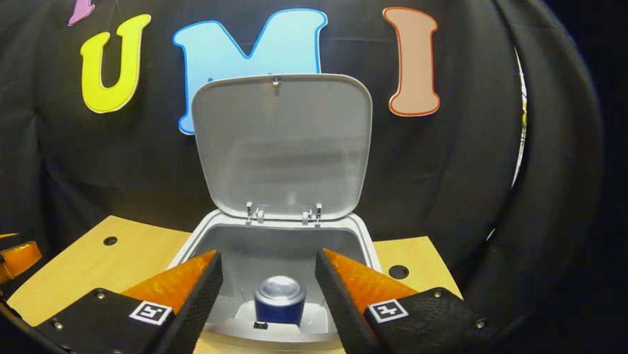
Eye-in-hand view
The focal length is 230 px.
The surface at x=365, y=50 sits 15.1 in from the camera.
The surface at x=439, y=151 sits 19.6 in from the camera.
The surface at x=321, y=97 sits 7.7 in from the camera.
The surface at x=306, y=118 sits 8.1 in from the camera.
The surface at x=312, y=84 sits 7.4 in from the camera.
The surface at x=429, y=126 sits 18.5 in from the camera.
